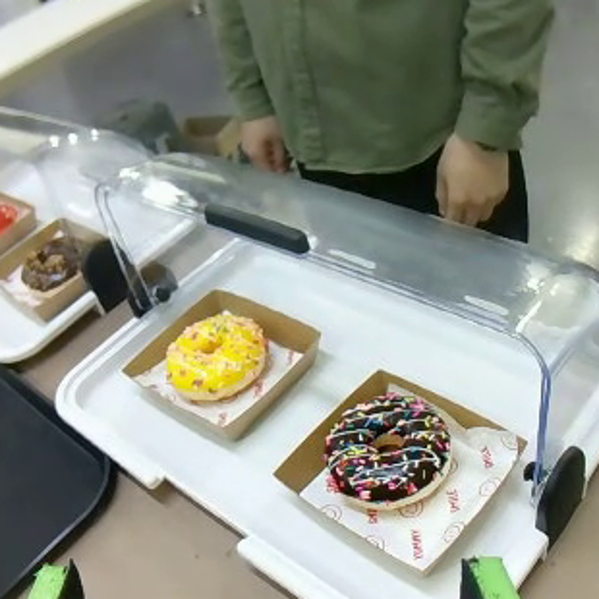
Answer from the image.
[request] Up or down in the image: which way must the yellow donut at pixel (219, 356) move to reach the dark sprinkled donut at pixel (385, 453)?
[reply] down
[request] I need the dark sprinkled donut at pixel (385, 453) at the yellow donut at pixel (219, 356). Do I move it left or right in the picture?
[reply] left
[request] Is the yellow donut at pixel (219, 356) too wide for the fingers, given they open to 0.14 meters? Write 1 for yes and 0 for no.
[reply] 0
